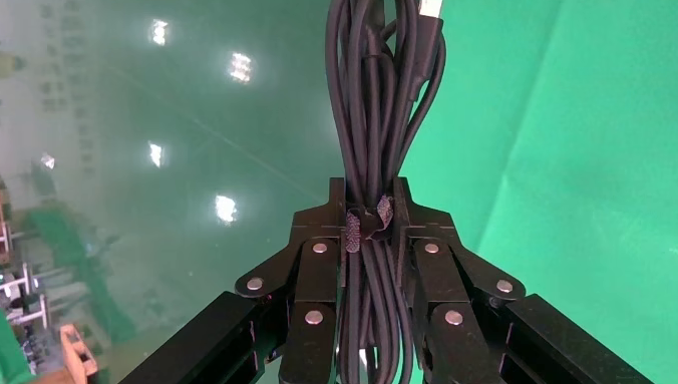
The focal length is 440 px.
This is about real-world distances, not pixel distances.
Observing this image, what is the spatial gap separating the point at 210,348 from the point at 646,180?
1.024 feet

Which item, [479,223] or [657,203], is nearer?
[657,203]

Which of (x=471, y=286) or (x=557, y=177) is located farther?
(x=557, y=177)

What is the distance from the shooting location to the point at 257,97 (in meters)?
0.526

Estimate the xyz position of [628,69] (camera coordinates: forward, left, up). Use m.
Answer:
(0.282, -0.191, 0.081)

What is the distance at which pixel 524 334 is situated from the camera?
9.7cm

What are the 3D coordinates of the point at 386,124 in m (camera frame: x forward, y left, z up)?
(0.152, -0.017, 0.024)

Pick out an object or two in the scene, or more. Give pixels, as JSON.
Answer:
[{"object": "looped data cable", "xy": [376, 89]}]

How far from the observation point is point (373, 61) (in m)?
0.146

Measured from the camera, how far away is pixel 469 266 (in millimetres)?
117

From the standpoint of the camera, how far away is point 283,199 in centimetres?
54.0

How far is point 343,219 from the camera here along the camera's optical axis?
0.466 ft

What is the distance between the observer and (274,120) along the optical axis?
0.517 m

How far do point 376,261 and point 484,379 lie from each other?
7.8cm

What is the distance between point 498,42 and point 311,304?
0.300 metres

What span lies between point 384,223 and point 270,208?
420mm

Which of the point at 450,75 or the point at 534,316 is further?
the point at 450,75

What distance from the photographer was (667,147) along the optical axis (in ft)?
0.914
